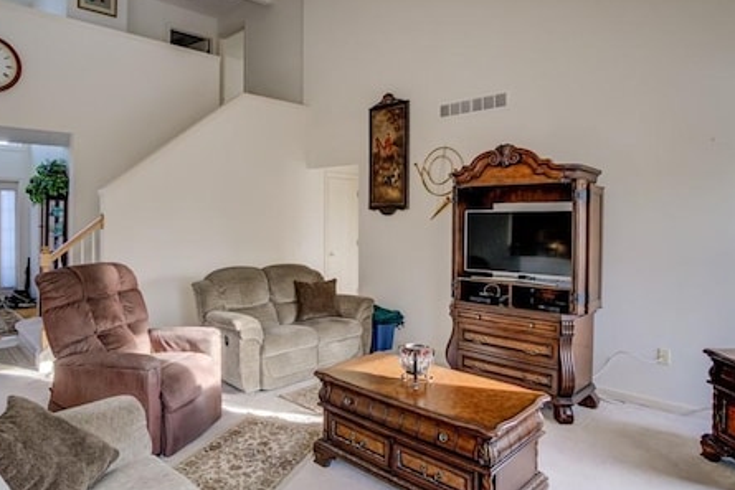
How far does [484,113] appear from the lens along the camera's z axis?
4816mm

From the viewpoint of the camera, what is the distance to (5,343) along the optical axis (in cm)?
537

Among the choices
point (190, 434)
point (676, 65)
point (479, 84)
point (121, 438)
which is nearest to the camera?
point (121, 438)

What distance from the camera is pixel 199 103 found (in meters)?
6.38

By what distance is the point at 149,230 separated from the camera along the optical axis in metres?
4.86

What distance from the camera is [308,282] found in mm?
5059

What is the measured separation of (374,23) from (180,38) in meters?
3.42

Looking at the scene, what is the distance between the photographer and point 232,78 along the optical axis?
25.6 feet

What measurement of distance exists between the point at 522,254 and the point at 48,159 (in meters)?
7.00

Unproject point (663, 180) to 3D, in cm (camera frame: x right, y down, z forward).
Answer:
(221, -48, 390)

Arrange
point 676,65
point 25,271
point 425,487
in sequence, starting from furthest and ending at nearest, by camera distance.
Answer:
point 25,271, point 676,65, point 425,487

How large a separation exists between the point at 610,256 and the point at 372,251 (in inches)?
95.4

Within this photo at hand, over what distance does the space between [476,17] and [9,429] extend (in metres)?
4.80

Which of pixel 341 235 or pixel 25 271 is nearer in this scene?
pixel 341 235

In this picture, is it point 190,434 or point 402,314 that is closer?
point 190,434

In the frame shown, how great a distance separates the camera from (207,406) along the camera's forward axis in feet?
10.4

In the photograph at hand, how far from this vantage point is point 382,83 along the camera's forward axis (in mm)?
5518

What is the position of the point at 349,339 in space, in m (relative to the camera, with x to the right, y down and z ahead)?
(-0.18, 0.90, 4.76)

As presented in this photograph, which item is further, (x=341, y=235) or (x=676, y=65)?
(x=341, y=235)

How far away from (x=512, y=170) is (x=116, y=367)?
9.96ft

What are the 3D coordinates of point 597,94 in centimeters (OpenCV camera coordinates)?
(184, -120, 419)

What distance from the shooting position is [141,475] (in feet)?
5.68

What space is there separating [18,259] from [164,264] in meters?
5.00
